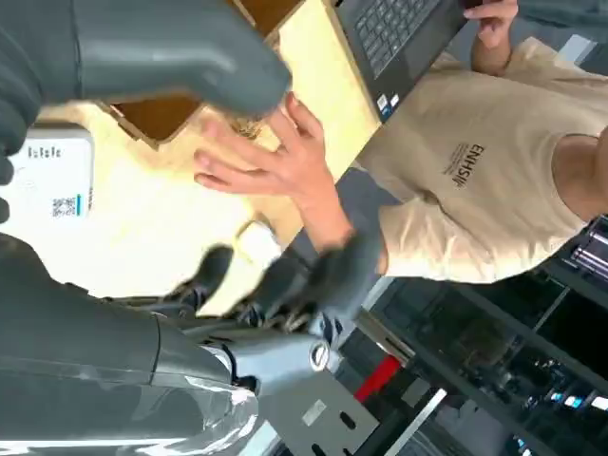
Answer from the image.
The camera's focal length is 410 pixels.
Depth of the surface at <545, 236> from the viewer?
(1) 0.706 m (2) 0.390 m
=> 1
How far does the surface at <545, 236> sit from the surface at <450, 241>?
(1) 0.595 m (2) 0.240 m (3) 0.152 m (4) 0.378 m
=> 3
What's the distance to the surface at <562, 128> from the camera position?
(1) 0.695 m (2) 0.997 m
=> 1
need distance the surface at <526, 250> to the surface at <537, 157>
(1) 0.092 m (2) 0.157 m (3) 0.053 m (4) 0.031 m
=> 2
